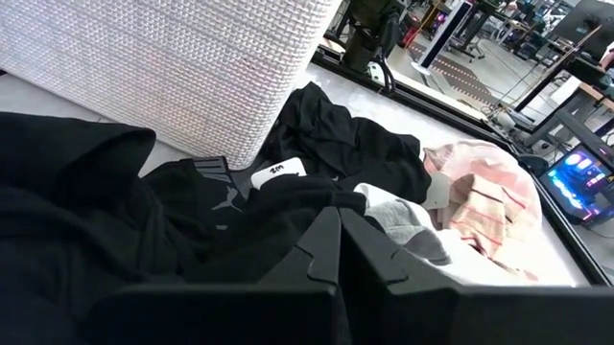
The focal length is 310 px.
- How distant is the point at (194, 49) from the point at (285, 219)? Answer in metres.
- I'd say 0.140 m.
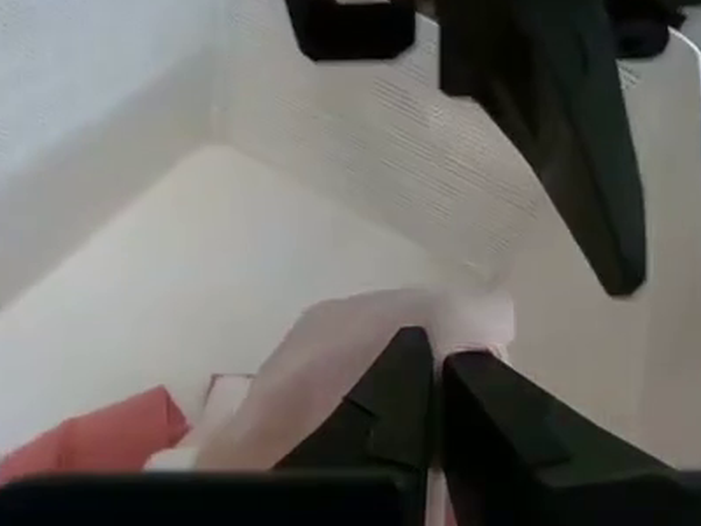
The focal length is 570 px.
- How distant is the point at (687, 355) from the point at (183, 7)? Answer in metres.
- I'd say 0.341 m.
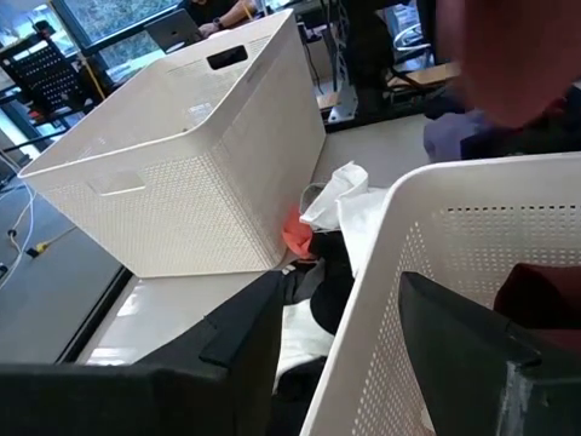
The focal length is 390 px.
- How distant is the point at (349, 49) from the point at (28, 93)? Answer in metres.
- I'd say 2.500 m.
